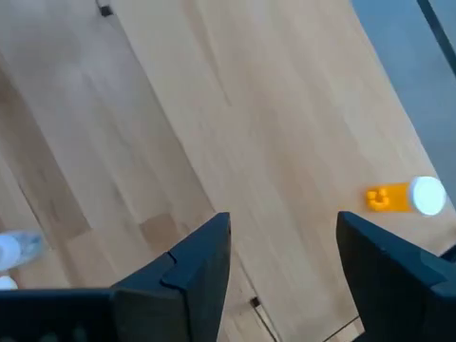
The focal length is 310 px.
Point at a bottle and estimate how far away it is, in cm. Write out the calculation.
Pixel: (3, 251)
Endpoints: (2, 234), (9, 268)
Apparent span = √((9 − 2)² + (268 − 234)²) = 35 px
True span ≈ 3.1 cm
Depth = focal length × true span ÷ apparent span = 310 × 3.1 ÷ 35 = 27.5 cm
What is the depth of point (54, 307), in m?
0.035
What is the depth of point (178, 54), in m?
0.238
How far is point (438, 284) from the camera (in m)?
0.058
